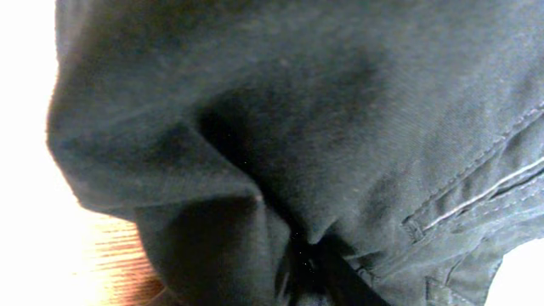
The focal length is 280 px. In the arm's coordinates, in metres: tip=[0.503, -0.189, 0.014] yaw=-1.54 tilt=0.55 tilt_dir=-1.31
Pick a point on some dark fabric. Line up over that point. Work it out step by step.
Dark fabric: at (280, 127)
Where the gripper would land: (269, 251)
Gap right in the image ≈ 0.000 m
Gap up in the image ≈ 0.045 m
Image right, in the arm's axes = (cos(yaw), sin(yaw)) = (cos(-1.54), sin(-1.54)) = (0.031, -1.000)
Image up, in the arm's axes = (-sin(yaw), cos(yaw)) = (1.000, 0.031)
Move = gap right * image right + gap up * image up = 0.000 * (0.031, -1.000) + 0.045 * (1.000, 0.031) = (0.045, 0.001) m
New position = tip + move = (0.503, -0.189) + (0.045, 0.001) = (0.548, -0.188) m
Distance to move = sqrt(0.045^2 + 0.001^2) = 0.045 m
Lined up before moving (within 0.02 m)? 0.045 >= 0.02, so no
